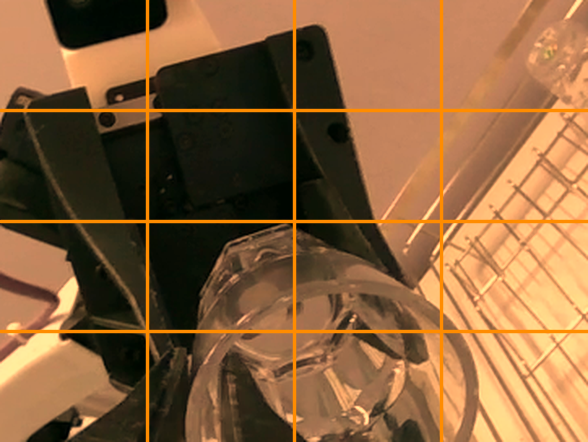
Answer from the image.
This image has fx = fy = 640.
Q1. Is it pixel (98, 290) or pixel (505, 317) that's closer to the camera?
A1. Pixel (98, 290)

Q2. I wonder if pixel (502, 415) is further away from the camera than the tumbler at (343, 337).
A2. Yes

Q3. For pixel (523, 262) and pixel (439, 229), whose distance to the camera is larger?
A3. Pixel (439, 229)

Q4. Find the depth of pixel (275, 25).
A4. About 640 mm

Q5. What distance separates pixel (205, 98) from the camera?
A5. About 224 mm

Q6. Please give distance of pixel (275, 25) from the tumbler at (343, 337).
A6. About 505 mm

